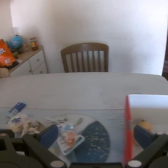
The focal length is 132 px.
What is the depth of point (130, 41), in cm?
115.1
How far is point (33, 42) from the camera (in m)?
1.137
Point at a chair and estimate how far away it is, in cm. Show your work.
Position in the image: (85, 57)
Edge pixels: (61, 57), (108, 57)
Apparent size = 108 - 61 = 47 px
Real size ≈ 43.8 cm
Distance = focal length * real size / apparent size = 132 * 43.8 / 47 = 123.0 cm
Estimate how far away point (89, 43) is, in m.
1.136
